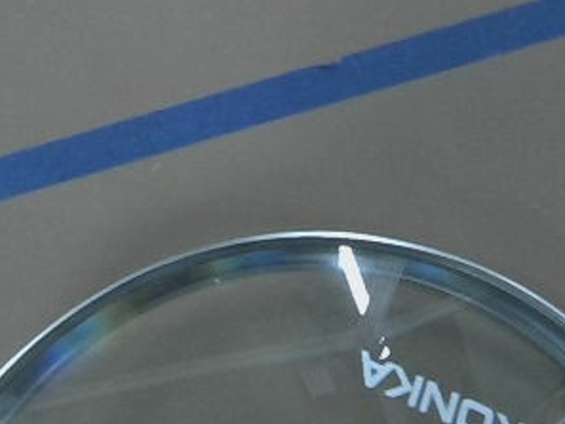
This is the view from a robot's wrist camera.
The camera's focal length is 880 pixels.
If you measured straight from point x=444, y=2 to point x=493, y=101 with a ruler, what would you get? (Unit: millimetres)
26 mm
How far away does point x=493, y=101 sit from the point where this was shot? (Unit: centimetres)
20.6 cm
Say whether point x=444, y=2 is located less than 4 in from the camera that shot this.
No
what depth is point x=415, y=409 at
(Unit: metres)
0.202 m
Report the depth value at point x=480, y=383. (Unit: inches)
7.9 in
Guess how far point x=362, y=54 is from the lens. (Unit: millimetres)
207 mm
